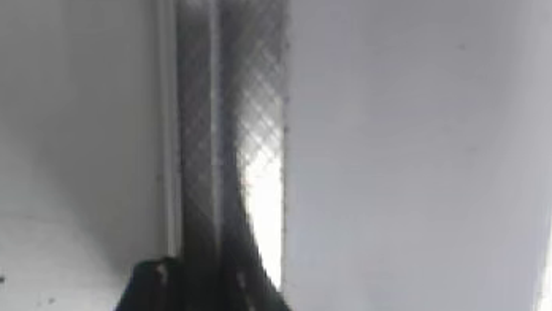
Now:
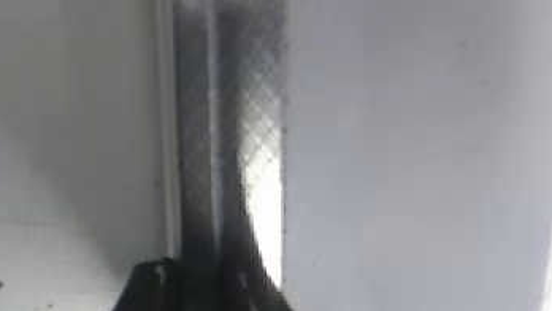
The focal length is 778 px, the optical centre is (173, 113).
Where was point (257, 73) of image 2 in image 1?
[259, 73]
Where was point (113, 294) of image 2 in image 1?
[115, 291]
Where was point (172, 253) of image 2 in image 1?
[172, 251]
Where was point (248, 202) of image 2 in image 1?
[248, 201]
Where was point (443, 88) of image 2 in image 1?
[443, 87]
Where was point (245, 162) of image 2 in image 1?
[245, 162]
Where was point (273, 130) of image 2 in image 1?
[274, 130]
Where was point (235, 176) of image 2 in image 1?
[235, 176]
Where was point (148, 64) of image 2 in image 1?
[149, 61]
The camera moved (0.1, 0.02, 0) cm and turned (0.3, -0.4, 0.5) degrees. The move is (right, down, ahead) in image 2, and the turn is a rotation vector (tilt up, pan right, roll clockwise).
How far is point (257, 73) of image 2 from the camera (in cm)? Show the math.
Same point in image 1: (259, 73)
Lens distortion: small
With the camera's turn undone = (259, 73) rotated by (-0.3, 0.4, -0.5) degrees = (264, 76)
Disparity in x = 264 − 257 = 7 px, too small to triangulate
Depth ≈ 11.1 cm
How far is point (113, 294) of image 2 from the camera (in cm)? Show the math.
Same point in image 1: (115, 291)
Lens distortion: small
With the camera's turn undone = (115, 291) rotated by (-0.3, 0.4, -0.5) degrees = (122, 296)
Disparity in x = 122 − 113 = 9 px, too small to triangulate
Depth ≈ 12.4 cm
